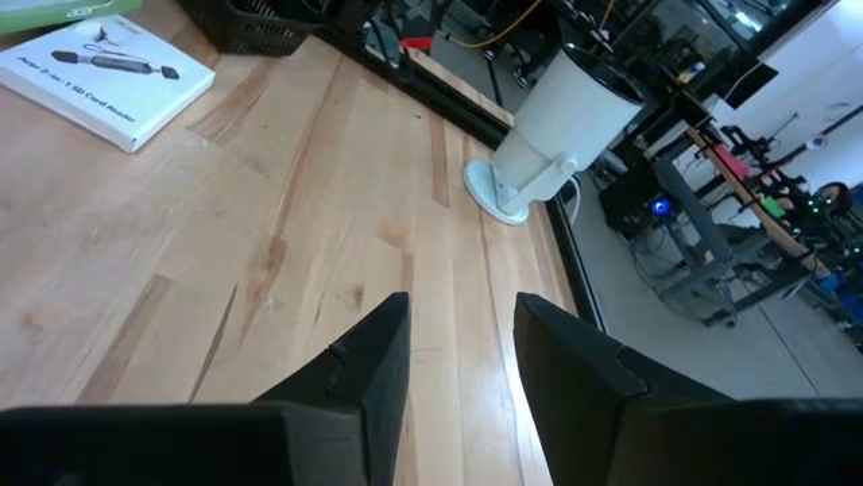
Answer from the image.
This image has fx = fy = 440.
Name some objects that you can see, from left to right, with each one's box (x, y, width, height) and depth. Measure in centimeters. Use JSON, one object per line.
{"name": "wooden workbench", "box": [0, 0, 573, 486], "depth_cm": 27.4}
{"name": "white card reader box", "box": [0, 15, 214, 138], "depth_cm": 30.2}
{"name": "white cylindrical lamp", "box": [464, 45, 179, 179], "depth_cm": 44.2}
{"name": "office chair", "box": [484, 0, 78, 88], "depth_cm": 388.1}
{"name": "wooden workbench", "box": [688, 127, 143, 151], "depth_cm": 277.1}
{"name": "green package", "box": [761, 196, 25, 23], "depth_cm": 296.7}

